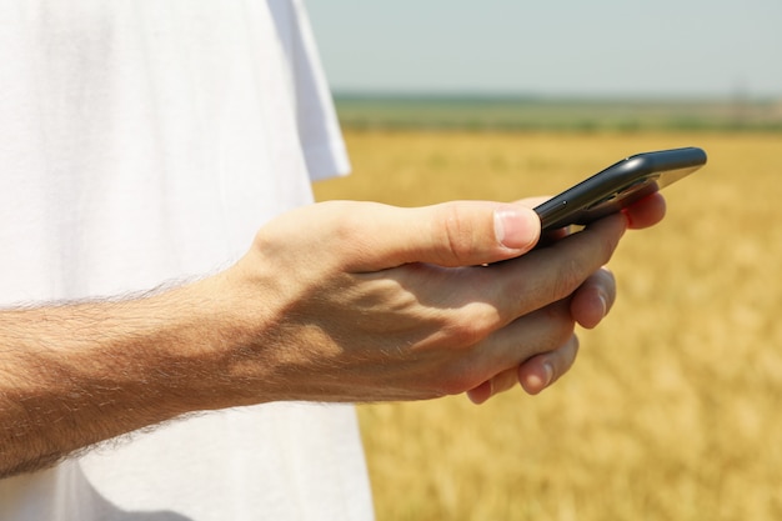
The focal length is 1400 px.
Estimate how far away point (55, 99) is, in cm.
56.7
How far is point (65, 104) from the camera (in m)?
0.569
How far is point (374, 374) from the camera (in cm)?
54.8
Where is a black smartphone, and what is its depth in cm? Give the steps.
Position in the image: (618, 186)
Opposite edges: (541, 220), (703, 151)
Size in pixels = √((703 - 541)² + (220 - 151)²) = 176 px
True size ≈ 6.7 cm
Distance from the camera = focal length · true size / size in pixels = 1400 · 6.7 / 176 = 53.3 cm
